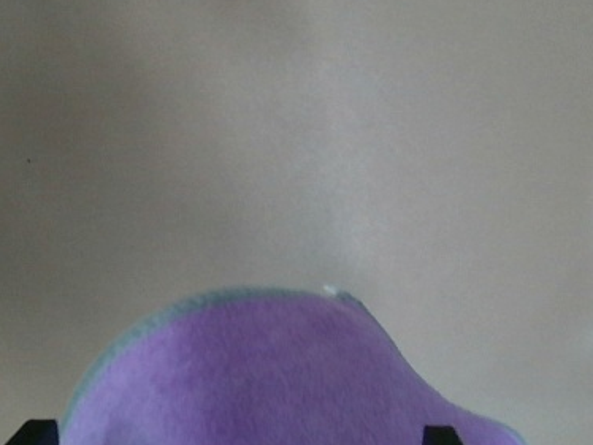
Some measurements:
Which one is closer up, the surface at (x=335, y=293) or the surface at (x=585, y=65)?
Going with the surface at (x=585, y=65).

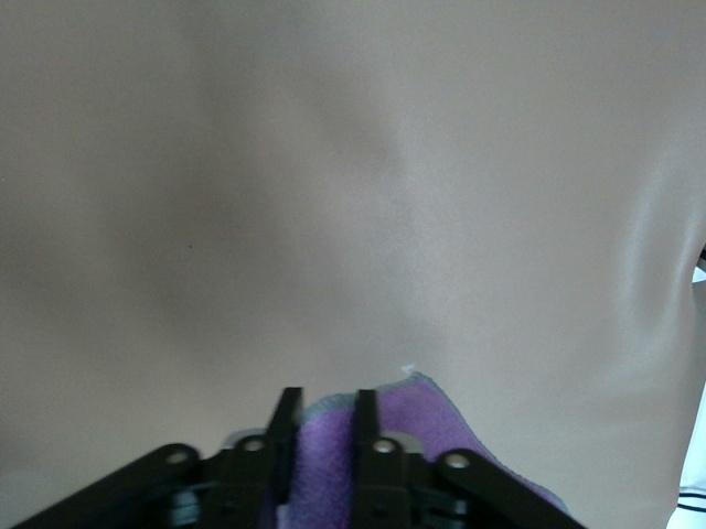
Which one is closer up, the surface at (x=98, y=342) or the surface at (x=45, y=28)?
Going with the surface at (x=45, y=28).

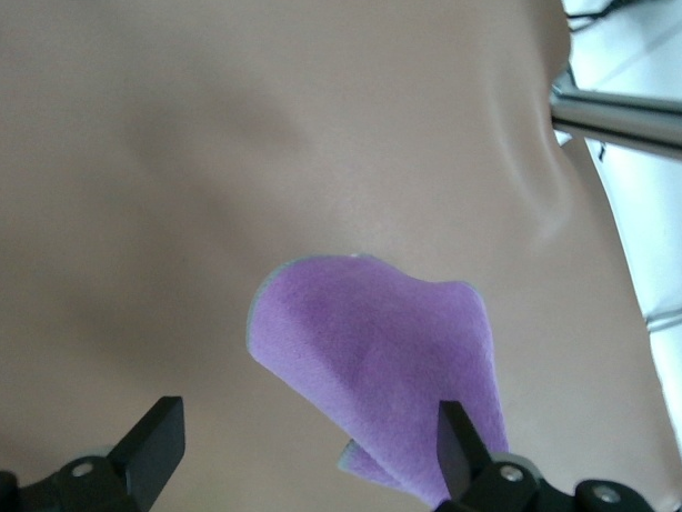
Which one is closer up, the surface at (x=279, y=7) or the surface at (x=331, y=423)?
Going with the surface at (x=279, y=7).

